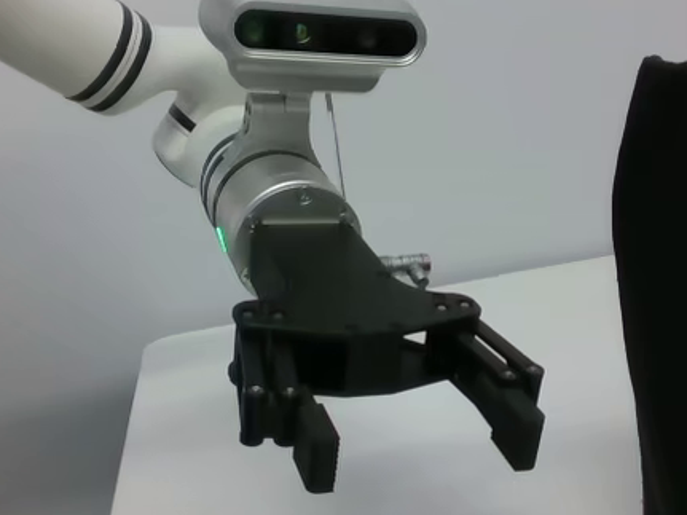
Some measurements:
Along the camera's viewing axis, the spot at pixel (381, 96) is 848 millimetres out.
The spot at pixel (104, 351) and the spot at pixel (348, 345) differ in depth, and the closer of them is the spot at pixel (348, 345).
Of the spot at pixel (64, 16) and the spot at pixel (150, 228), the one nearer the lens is the spot at pixel (64, 16).
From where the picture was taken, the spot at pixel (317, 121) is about 844 millimetres away.
